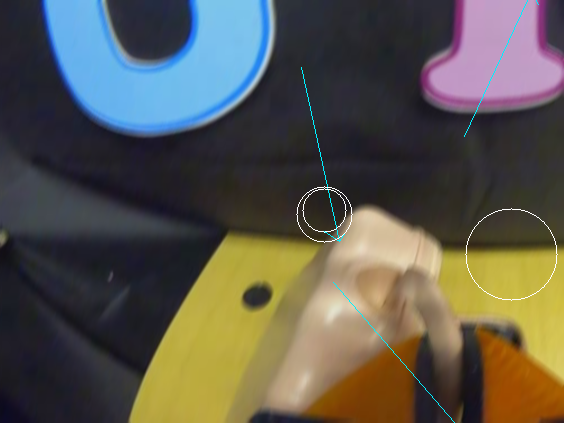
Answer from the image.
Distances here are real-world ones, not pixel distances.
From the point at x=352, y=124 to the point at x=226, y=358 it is 14.9 in.
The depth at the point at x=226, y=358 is 18.0 in.
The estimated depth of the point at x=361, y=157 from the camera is 13.1 in.
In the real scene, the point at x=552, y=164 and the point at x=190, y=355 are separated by 21.1 in, point to point.
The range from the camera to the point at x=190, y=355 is 18.9 in.
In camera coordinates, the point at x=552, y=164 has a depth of 10.2 in.
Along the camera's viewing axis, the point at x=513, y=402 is 2.8 in out.
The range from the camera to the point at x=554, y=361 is 11.5 in.
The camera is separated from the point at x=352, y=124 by 12.0 in.
